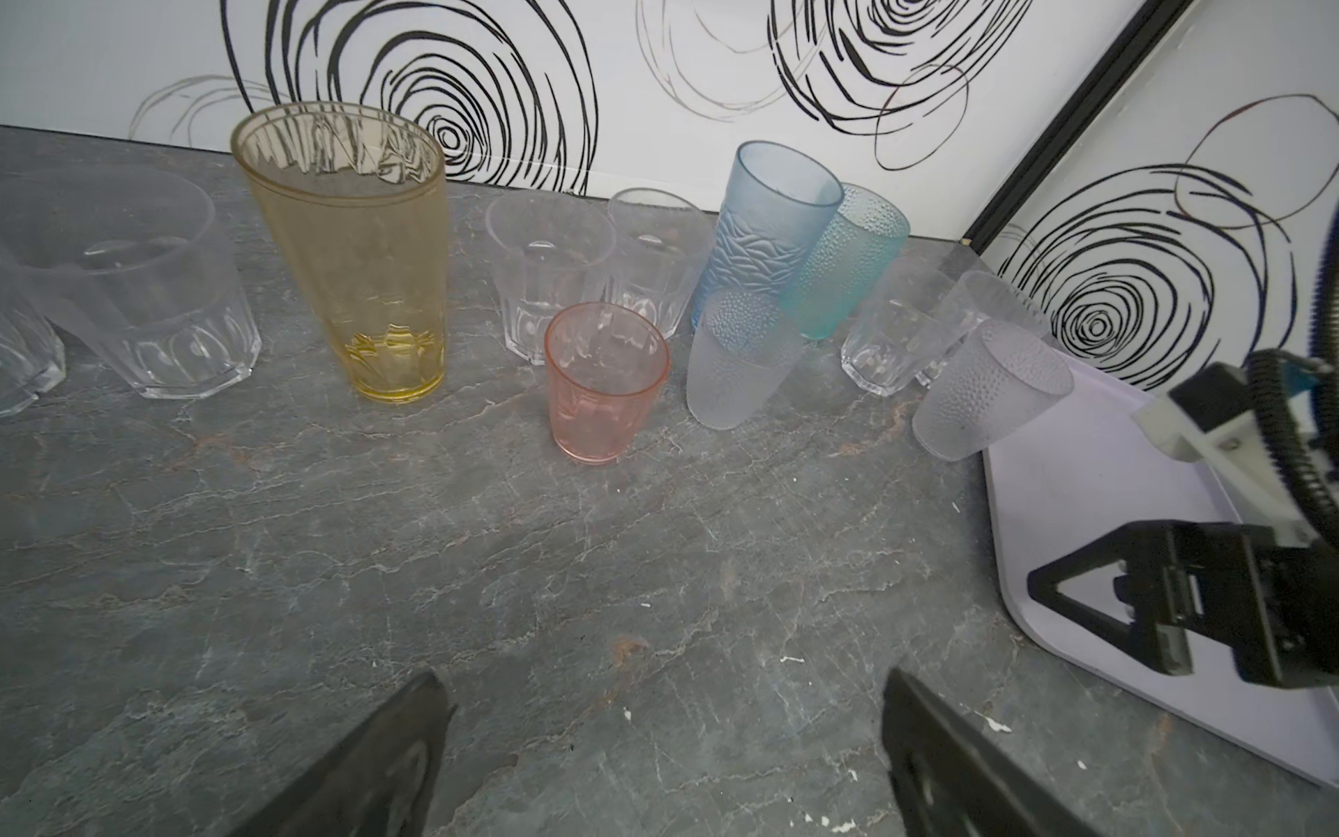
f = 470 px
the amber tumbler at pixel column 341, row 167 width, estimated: 8.2 cm
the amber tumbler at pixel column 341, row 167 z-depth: 24.3 cm
